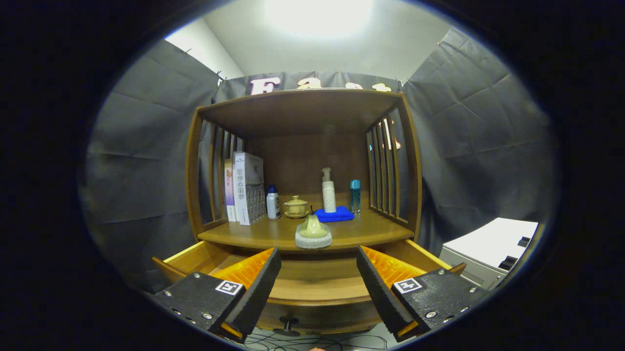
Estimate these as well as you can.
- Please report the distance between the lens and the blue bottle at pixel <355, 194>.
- 54.6 cm.
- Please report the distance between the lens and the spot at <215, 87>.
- 96.3 cm.
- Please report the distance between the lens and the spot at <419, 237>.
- 104.8 cm.
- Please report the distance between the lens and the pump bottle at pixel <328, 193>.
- 55.4 cm.
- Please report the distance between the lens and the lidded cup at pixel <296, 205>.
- 51.2 cm.
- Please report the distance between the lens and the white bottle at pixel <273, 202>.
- 50.8 cm.
